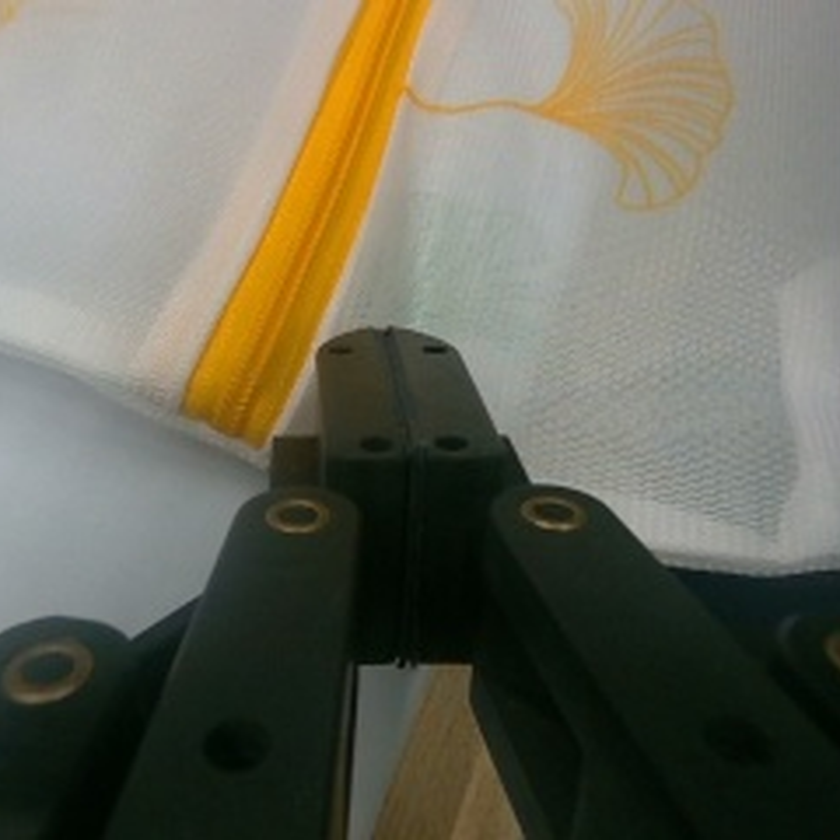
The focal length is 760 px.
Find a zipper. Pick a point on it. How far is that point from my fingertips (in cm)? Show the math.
Where the fingertips would meet: at (401, 463), depth ≈ 11.2 cm
Zipper: at (302, 229), depth ≈ 12.0 cm
Ahead = object depth - fingertip depth = 12.0 - 11.2 = 0.8 cm
Right of the fingertips ≈ -1.5 cm
Down from the fingertips ≈ -3.7 cm
Straight-line distance = sqrt(ahead^2 + right^2 + down^2) = sqrt(0.8^2 + (-1.5)^2 + (-3.7)^2) = 4.1 cm
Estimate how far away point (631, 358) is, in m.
0.110
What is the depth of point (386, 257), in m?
0.120
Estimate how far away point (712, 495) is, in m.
0.097
